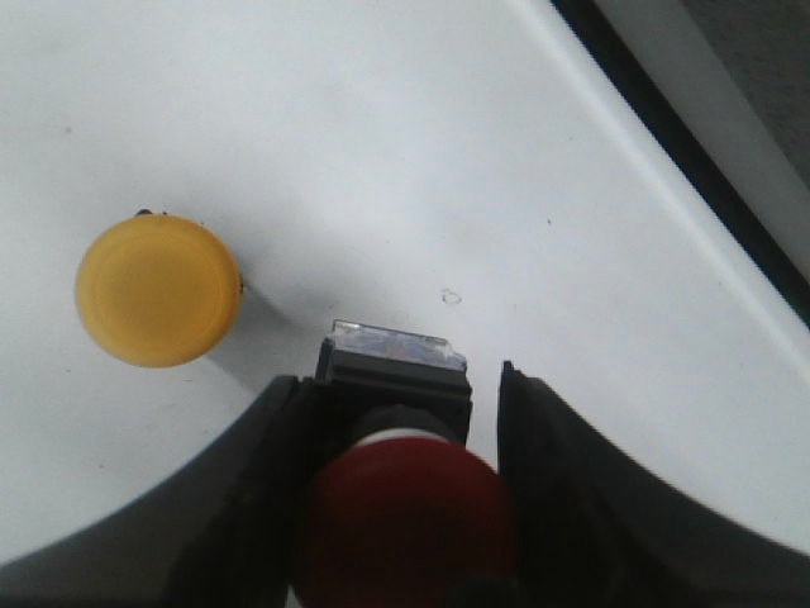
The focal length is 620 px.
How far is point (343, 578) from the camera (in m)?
0.097
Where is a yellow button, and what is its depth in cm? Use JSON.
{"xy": [158, 285], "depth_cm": 15.3}
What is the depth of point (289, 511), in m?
0.103
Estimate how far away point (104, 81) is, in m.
0.214
